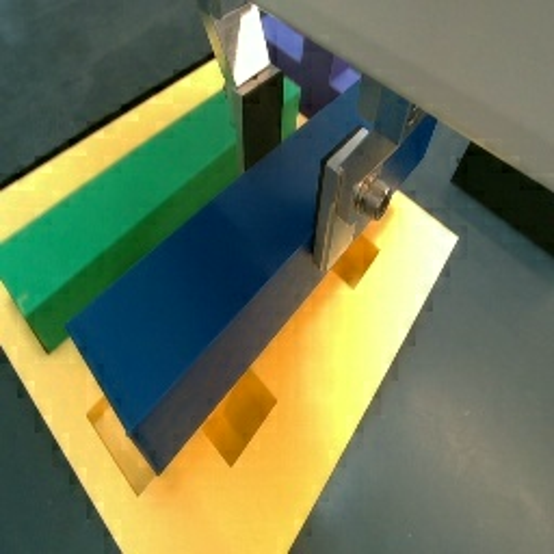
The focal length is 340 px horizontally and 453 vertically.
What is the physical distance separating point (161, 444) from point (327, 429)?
85 millimetres

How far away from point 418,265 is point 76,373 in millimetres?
200

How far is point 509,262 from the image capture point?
296mm

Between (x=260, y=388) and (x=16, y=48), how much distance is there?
0.966 feet

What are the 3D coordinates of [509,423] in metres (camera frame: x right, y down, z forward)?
(0.164, 0.074, 0.230)

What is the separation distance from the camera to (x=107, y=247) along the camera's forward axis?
0.166 m

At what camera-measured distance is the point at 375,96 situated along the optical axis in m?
0.102

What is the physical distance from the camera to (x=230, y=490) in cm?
14.8

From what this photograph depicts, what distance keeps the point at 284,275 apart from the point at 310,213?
23 mm

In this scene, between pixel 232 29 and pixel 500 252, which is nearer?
pixel 232 29

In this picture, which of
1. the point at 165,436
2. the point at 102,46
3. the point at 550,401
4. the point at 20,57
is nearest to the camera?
the point at 165,436

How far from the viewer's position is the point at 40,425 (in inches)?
7.90

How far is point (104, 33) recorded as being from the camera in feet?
1.038

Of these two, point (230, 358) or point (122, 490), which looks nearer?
point (230, 358)

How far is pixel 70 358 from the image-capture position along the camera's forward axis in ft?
0.551

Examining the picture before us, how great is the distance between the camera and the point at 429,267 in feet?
0.704

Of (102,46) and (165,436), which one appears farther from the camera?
(102,46)

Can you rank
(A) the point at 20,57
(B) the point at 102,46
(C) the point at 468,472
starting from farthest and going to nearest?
(B) the point at 102,46 > (A) the point at 20,57 > (C) the point at 468,472

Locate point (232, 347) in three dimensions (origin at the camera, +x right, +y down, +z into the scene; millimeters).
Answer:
(-13, 17, 116)

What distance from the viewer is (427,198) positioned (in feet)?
1.064

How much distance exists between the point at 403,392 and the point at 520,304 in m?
0.130

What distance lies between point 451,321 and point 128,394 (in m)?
0.246

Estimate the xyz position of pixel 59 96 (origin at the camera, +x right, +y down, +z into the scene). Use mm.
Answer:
(-186, -122, 296)
